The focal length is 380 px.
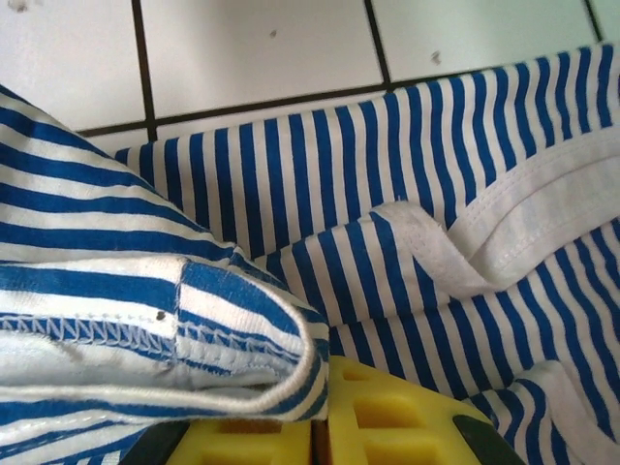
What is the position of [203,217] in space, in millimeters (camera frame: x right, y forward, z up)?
(-39, 143, 7)

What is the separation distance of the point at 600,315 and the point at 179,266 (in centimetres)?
16.0

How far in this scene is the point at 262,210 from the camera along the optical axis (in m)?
0.145

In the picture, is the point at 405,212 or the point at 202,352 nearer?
the point at 202,352

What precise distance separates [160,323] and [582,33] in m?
0.210

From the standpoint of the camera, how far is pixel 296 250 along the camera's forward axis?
0.132m

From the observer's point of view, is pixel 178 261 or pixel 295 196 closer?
pixel 178 261

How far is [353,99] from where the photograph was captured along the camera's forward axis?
16.0 cm

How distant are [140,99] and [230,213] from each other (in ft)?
0.209

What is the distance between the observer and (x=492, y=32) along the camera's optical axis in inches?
6.62

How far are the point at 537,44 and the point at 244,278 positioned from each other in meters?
0.180

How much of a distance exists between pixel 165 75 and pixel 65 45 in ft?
0.146

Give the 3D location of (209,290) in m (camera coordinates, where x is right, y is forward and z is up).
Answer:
(-0.016, 0.062, -0.009)

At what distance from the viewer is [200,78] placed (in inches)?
6.28

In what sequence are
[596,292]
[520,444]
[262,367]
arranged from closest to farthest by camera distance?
[262,367], [520,444], [596,292]

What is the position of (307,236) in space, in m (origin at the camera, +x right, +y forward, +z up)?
(-0.001, 0.133, 0.000)

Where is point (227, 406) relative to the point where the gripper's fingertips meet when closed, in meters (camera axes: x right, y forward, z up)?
(-0.015, -0.035, 0.009)

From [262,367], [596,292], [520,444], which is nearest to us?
[262,367]

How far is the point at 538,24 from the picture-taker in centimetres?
17.0

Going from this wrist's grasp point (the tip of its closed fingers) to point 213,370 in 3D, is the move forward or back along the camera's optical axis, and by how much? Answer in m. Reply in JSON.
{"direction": "back", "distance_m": 0.030}

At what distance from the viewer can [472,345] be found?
14.2 centimetres

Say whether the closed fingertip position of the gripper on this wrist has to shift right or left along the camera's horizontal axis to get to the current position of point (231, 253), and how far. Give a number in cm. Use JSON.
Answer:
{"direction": "left", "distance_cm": 2.1}

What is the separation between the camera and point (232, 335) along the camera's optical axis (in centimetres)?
6.2

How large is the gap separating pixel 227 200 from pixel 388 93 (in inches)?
3.12

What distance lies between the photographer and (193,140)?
146 millimetres

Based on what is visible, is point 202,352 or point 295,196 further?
point 295,196

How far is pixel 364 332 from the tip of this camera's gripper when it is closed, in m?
0.048
